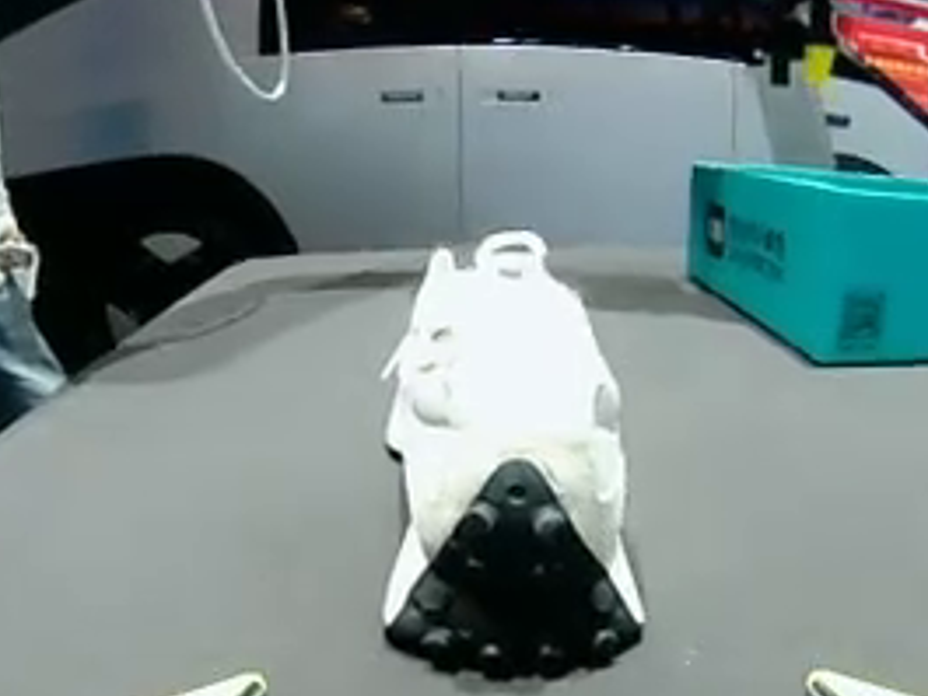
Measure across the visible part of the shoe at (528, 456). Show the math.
True size ≈ 7.5 cm
Opposite edges: (400, 456), (621, 456)
Size in the image = 621 - 400 = 221 px
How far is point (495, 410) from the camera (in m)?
0.231
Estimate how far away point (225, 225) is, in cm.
254.5
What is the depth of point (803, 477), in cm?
37.7
